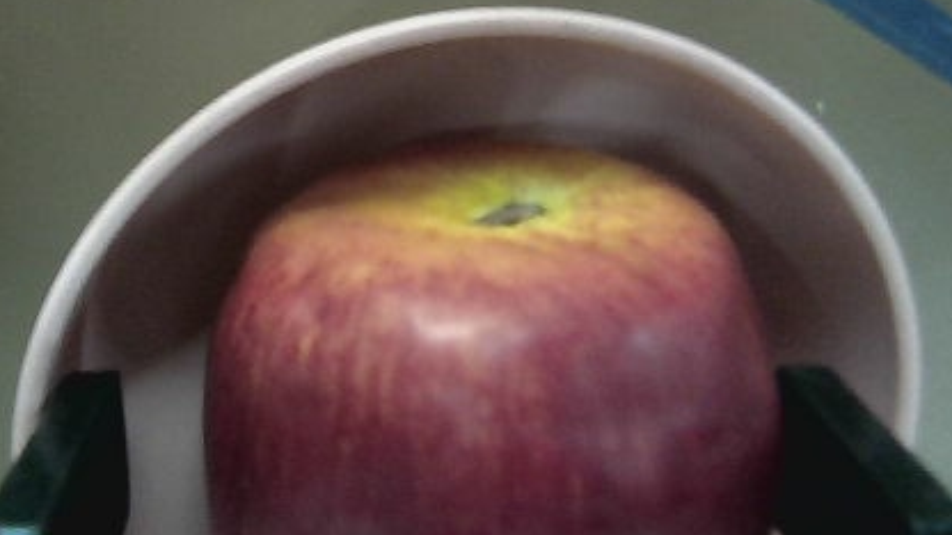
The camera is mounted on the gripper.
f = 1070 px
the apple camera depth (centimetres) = 12
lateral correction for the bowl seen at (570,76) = right
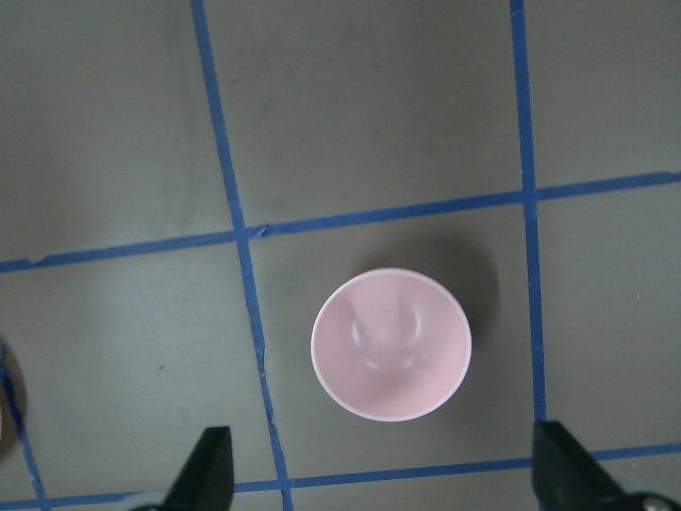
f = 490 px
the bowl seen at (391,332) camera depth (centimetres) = 41
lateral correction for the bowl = right
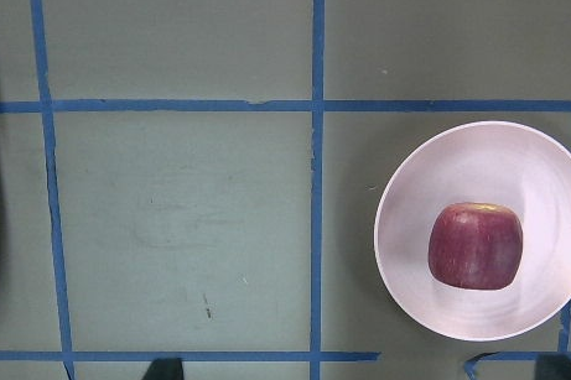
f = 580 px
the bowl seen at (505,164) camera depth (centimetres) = 51
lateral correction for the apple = right
